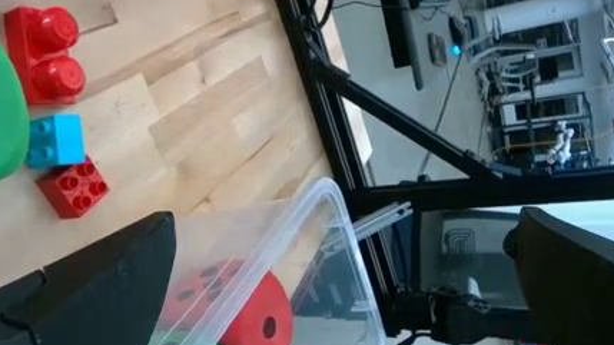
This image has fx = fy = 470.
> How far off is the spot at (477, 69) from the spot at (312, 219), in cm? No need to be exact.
About 511 centimetres.
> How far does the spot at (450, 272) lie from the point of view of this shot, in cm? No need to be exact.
I'd estimate 230 centimetres.
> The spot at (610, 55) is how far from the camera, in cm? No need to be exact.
Roughly 452 centimetres.
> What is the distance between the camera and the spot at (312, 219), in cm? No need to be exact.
Looks like 38 centimetres.
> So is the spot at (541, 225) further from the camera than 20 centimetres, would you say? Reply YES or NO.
NO.
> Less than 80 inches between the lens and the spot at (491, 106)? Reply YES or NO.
NO.
